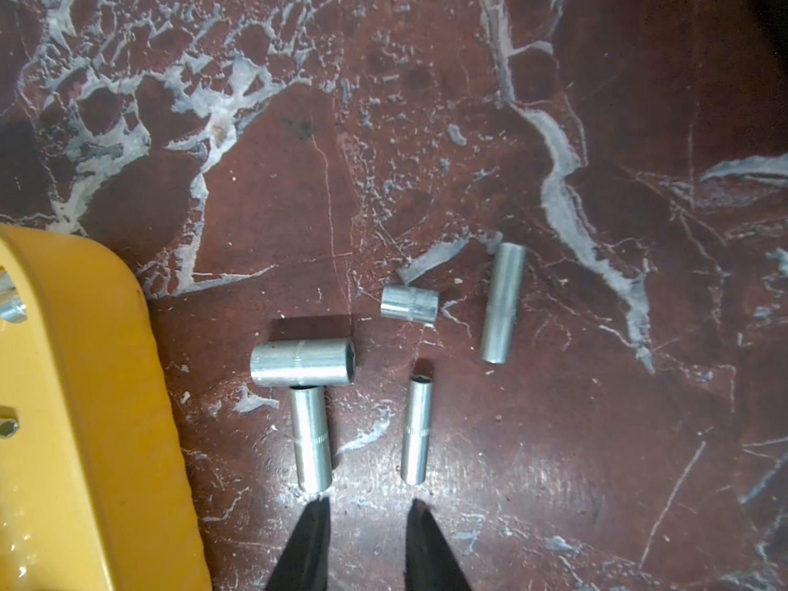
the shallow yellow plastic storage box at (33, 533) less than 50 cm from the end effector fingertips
yes
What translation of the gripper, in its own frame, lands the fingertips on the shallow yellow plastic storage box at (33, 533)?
left 20.9 cm, down 12.9 cm, forward 8.0 cm
